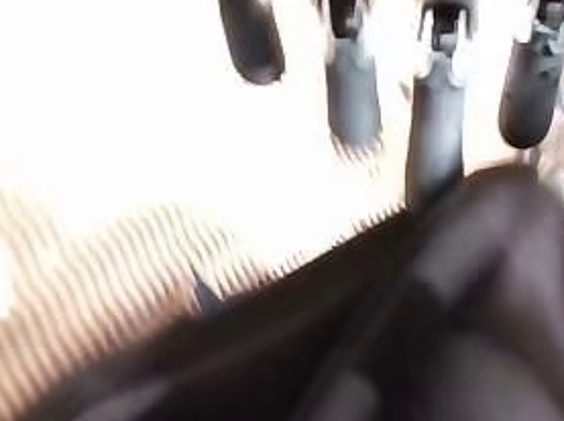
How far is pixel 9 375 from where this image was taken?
0.617ft

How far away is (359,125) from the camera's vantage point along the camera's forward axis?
0.505 ft

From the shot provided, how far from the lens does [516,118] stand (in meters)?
0.15

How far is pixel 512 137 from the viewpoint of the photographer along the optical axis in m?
0.15

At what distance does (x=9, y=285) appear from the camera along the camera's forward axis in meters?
0.19

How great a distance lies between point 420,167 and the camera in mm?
165

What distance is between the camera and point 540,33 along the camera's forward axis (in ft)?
0.45

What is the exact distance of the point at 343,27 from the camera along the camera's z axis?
144 mm

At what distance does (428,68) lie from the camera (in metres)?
0.16
